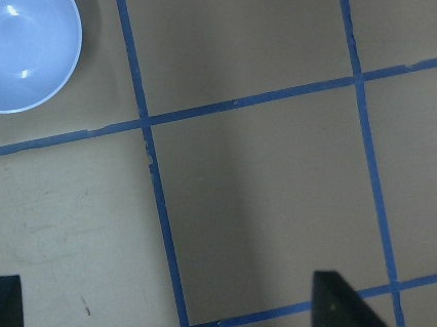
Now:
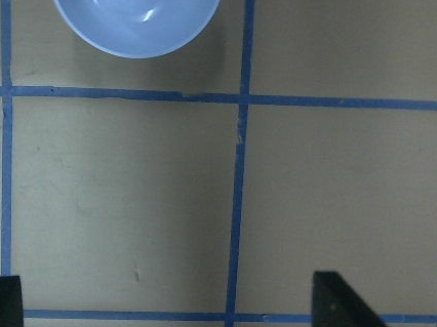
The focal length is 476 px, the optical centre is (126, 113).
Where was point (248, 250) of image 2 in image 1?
[187, 262]
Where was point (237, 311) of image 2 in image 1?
[191, 323]
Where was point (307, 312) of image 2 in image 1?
[258, 310]
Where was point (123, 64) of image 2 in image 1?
[27, 117]
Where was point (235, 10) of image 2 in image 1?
[115, 46]
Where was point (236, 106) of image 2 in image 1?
[140, 130]
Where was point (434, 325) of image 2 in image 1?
[390, 295]
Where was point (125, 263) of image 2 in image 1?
[75, 301]
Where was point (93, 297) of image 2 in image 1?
out of view
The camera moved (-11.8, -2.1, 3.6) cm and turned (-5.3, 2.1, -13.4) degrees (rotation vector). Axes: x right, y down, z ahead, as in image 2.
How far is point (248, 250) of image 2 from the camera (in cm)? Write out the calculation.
In image 1: (187, 262)
Lens distortion: small
With the camera's turn undone = (187, 262) rotated by (5.3, -2.1, 13.4) degrees = (138, 223)
Disparity in x = 138 - 248 = -110 px
Pixels from centre = 138 - 126 = 12 px
Depth = (focal length * move right - pixels from centre * move ahead) / disparity = (476 * (-11.8) - 12 * 3.6) / (-110) = (-5616.8 - 43.2) / (-110) = -5660 / (-110) = 51.5 cm
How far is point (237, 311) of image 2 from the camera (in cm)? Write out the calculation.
In image 1: (191, 323)
Lens distortion: small
With the camera's turn undone = (191, 323) rotated by (5.3, -2.1, 13.4) degrees = (128, 279)
Disparity in x = 128 - 237 = -109 px
Pixels from centre = 128 - 126 = 2 px
Depth = (focal length * move right - pixels from centre * move ahead) / disparity = (476 * (-11.8) - 2 * 3.6) / (-109) = (-5616.8 - 7.2) / (-109) = -5624 / (-109) = 51.6 cm
